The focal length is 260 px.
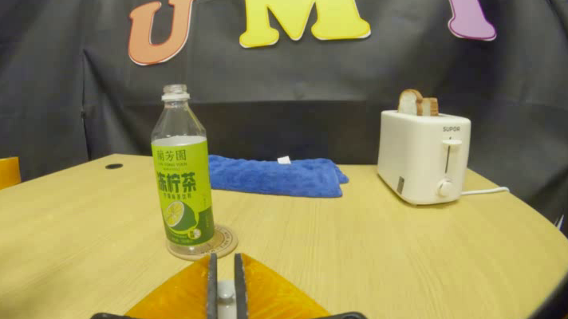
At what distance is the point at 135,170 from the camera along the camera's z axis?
609mm

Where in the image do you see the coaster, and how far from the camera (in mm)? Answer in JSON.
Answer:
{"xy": [224, 245], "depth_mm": 290}

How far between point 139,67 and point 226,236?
0.785 metres

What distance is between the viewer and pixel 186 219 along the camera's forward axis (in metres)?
0.253

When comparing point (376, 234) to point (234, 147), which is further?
point (234, 147)

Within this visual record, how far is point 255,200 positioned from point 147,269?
9.89 inches

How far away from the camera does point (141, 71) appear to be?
29.33 inches

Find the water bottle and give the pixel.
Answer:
[182,186]

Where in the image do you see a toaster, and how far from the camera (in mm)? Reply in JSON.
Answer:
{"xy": [424, 157], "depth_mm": 371}

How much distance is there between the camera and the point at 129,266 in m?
0.223

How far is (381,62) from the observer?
546 mm

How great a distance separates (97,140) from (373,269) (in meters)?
1.077

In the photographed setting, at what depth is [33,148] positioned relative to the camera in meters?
0.650

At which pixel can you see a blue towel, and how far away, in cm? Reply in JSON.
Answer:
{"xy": [273, 176], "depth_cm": 55.2}

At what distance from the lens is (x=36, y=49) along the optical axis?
0.582 m

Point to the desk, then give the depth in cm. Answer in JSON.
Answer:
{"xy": [392, 265], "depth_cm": 25.0}

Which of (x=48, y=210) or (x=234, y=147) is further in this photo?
(x=234, y=147)

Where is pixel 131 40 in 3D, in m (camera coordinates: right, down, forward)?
(-0.561, -0.522, 0.742)

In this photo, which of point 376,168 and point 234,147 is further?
point 234,147

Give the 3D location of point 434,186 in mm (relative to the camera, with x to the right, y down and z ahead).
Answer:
(256, 53, 372)

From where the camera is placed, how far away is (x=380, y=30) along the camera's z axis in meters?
0.523

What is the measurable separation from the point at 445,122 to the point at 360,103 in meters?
0.274
